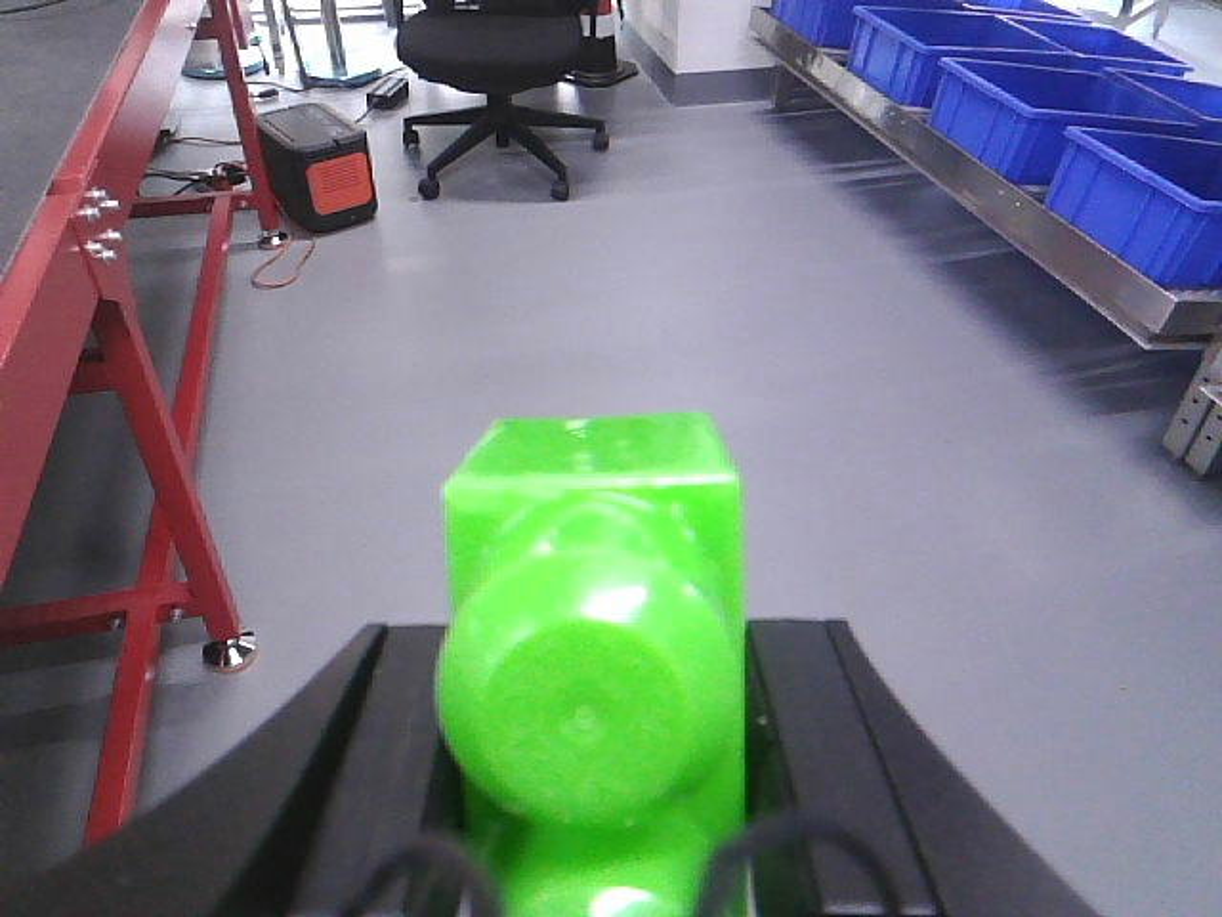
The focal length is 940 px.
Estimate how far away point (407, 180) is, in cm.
278.5
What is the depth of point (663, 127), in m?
3.137
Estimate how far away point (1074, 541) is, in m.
1.674
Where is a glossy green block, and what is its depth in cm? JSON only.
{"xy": [592, 667], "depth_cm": 8.1}
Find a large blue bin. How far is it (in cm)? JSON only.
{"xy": [1142, 191], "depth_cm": 165.4}
